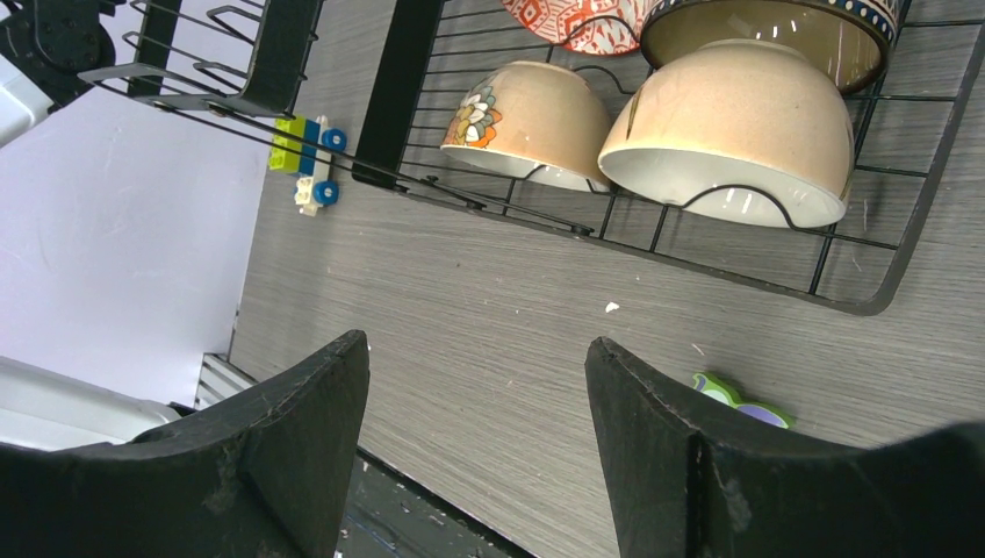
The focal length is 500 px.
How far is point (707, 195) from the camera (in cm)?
29.7
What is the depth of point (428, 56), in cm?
48.2
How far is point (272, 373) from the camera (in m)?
0.65
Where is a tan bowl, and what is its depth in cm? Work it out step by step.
Position in the image: (733, 119)
Edges: (623, 110), (852, 150)
Size in the image = sqrt((852 - 623)^2 + (150 - 110)^2) = 232 px
Physical size ≈ 9.5 cm
Depth = focal length * physical size / size in the image = 500 * 9.5 / 232 = 20.5 cm
